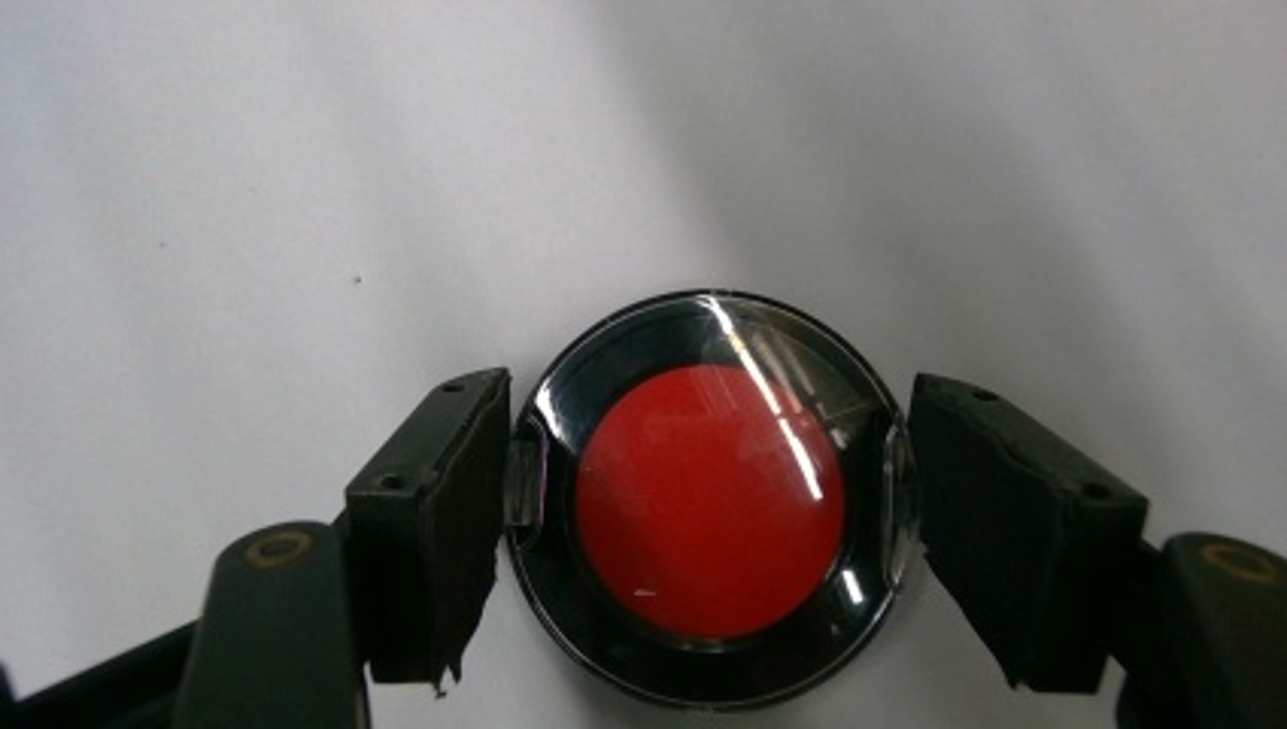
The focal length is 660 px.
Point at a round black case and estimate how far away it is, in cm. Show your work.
Position in the image: (708, 502)
Edges: (541, 501), (915, 501)
Size in the image = 915 - 541 = 374 px
True size ≈ 4.7 cm
Depth = focal length · true size / size in the image = 660 · 4.7 / 374 = 8.3 cm
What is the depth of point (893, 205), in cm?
11.3
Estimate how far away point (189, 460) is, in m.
0.110
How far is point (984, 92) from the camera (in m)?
0.115
